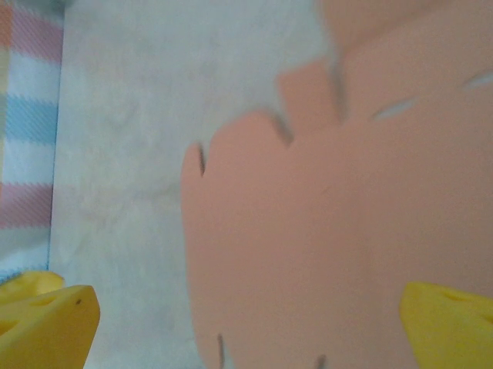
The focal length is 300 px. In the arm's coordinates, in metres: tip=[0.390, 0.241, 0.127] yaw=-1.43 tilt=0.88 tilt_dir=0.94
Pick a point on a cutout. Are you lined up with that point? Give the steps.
Cutout: at (397, 108)
Going straight down, the gripper lands at: (374, 259)
Offset right in the image ≈ 0.018 m
Offset up in the image ≈ 0.087 m
Image right, in the arm's axes = (cos(yaw), sin(yaw)) = (cos(-1.43), sin(-1.43)) = (0.140, -0.990)
Image up, in the arm's axes = (-sin(yaw), cos(yaw)) = (0.990, 0.140)
Move = offset right * image right + offset up * image up = 0.018 * (0.140, -0.990) + 0.087 * (0.990, 0.140) = (0.089, -0.006) m
Target = tip + move = (0.390, 0.241) + (0.089, -0.006) = (0.479, 0.235) m
Length of the move = sqrt(0.089^2 + (-0.006)^2) = 0.089 m
Lined up (within 0.02 m)? 0.089 >= 0.02, so no
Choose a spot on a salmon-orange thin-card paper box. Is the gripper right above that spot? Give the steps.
Salmon-orange thin-card paper box: at (312, 227)
Going straight down, the gripper lands at: (374, 259)
Offset right in the image ≈ -0.041 m
Offset up in the image ≈ 0.019 m
Image right, in the arm's axes = (cos(yaw), sin(yaw)) = (cos(-1.43), sin(-1.43)) = (0.140, -0.990)
Image up, in the arm's axes = (-sin(yaw), cos(yaw)) = (0.990, 0.140)
Move = offset right * image right + offset up * image up = -0.041 * (0.140, -0.990) + 0.019 * (0.990, 0.140) = (0.013, 0.043) m
Target = tip + move = (0.390, 0.241) + (0.013, 0.043) = (0.403, 0.284) m
Length of the move = sqrt(0.013^2 + 0.043^2) = 0.045 m
Lined up (within 0.02 m)? 0.045 >= 0.02, so no
